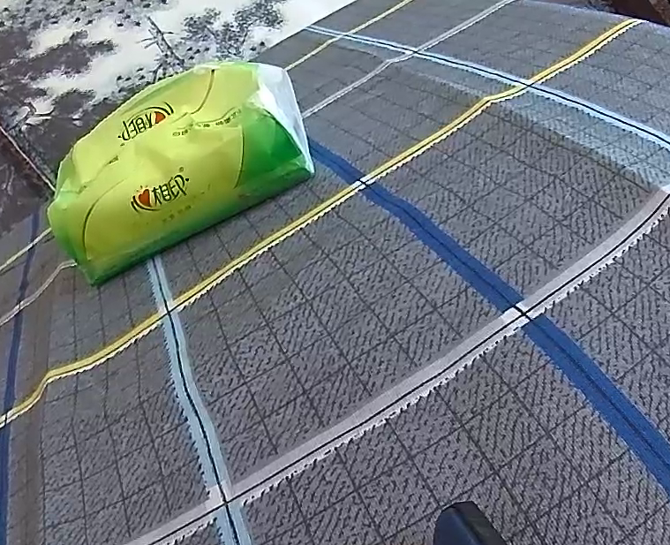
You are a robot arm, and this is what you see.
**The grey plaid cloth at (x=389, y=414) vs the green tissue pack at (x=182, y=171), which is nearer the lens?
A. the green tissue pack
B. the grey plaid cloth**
B.

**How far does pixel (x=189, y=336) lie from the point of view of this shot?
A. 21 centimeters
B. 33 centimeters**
A.

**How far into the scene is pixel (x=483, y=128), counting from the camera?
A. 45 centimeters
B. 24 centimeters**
B.

